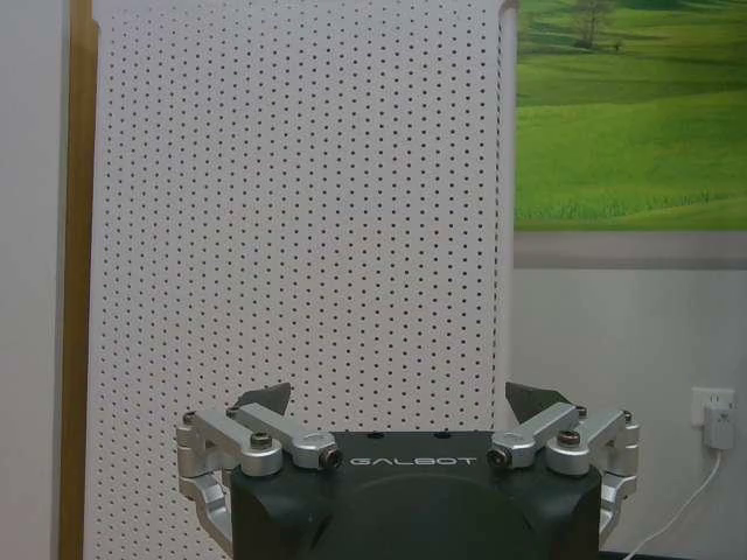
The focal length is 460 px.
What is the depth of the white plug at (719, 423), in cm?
96.1
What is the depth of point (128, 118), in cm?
59.6
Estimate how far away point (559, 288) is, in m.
1.035
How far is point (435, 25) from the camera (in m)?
0.548
